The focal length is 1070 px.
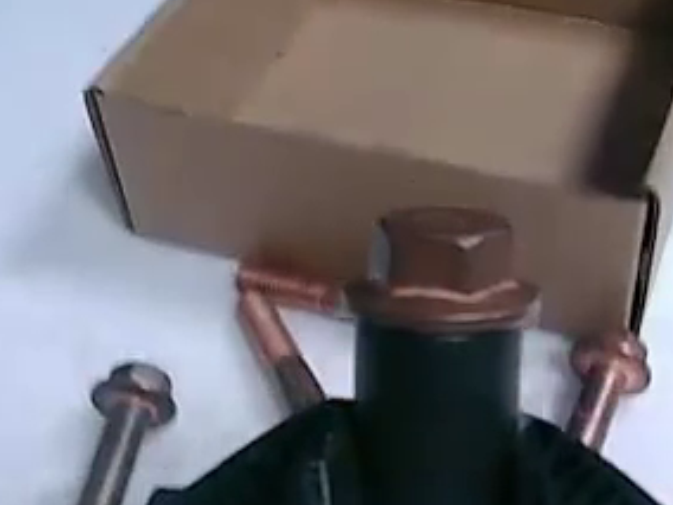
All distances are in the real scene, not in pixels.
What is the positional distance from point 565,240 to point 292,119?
0.132 m

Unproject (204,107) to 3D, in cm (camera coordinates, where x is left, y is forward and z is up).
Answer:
(4.0, 34.2, 4.5)

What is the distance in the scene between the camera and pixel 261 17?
0.367m

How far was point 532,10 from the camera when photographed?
1.306ft

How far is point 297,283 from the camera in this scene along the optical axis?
298mm

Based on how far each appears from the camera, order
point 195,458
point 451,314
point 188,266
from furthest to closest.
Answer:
point 188,266 > point 195,458 > point 451,314

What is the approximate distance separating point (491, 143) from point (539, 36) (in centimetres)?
6.3

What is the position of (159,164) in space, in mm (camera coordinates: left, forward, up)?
(48, 304, 24)

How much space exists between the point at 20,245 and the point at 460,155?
0.137 meters

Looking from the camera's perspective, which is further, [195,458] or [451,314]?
[195,458]

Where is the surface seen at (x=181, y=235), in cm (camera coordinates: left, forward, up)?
(4.5, 32.3, 0.5)

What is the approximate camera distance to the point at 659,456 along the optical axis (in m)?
0.256

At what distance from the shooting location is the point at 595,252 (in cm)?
26.2

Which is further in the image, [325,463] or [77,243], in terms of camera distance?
[77,243]

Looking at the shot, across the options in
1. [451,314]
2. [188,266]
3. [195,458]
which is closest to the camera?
[451,314]

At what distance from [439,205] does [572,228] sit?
34 millimetres

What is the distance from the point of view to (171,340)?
30.0 cm

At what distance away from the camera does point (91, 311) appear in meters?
0.311

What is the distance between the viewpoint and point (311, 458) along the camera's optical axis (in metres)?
0.124

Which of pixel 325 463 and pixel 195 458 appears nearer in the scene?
pixel 325 463

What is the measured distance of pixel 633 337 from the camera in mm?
268

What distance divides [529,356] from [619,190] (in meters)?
0.072
